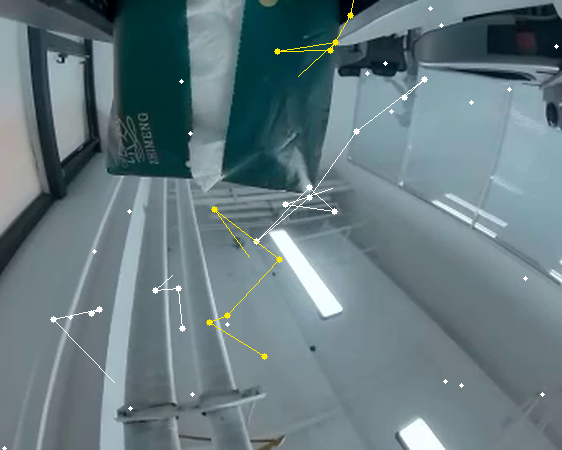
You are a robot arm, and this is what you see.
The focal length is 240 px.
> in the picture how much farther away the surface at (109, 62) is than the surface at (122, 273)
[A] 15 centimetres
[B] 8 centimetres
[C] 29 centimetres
C
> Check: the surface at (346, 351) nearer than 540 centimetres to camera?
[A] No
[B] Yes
B
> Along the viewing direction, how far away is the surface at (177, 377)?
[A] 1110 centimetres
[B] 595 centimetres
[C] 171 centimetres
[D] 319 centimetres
C
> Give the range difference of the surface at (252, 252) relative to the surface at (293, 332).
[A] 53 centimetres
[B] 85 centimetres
B
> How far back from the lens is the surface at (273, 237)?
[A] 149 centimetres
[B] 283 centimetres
B
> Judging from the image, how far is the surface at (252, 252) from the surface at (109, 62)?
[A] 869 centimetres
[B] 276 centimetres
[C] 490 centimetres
B
